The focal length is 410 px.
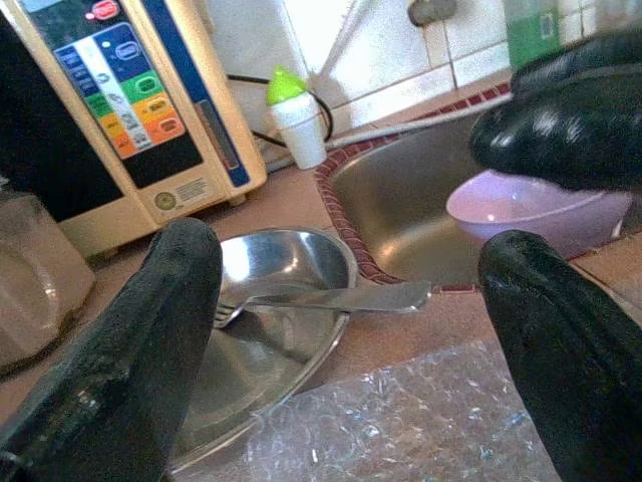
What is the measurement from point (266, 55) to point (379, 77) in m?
0.16

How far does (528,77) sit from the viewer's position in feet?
0.55

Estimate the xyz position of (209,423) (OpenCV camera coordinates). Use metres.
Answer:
(-0.056, 0.089, 0.198)

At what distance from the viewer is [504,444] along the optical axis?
14.2 centimetres

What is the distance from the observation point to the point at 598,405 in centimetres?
6.1

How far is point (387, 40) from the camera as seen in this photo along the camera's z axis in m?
0.54

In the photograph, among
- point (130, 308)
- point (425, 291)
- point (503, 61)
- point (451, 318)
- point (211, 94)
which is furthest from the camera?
point (503, 61)

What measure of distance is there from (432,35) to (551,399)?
57.8 cm

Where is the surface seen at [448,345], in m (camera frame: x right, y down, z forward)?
(0.058, 0.048, 0.188)

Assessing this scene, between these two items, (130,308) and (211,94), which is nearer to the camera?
(130,308)

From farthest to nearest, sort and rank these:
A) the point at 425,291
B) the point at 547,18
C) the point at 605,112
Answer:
the point at 547,18 → the point at 425,291 → the point at 605,112

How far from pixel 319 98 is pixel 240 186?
0.635 ft

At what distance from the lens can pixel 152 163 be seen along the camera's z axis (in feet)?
1.27

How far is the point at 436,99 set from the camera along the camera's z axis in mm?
559

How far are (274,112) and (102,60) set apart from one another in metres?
0.17

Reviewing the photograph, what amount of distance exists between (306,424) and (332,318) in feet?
0.19

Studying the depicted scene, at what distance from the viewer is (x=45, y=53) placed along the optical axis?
0.34 metres

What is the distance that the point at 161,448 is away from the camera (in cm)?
6.8

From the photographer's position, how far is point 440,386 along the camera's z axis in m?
0.17

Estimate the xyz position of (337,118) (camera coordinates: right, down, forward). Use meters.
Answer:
(0.020, -0.175, 0.567)

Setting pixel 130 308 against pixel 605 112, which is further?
pixel 605 112

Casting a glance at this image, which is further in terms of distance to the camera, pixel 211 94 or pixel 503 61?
pixel 503 61

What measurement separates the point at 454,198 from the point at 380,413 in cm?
27.2
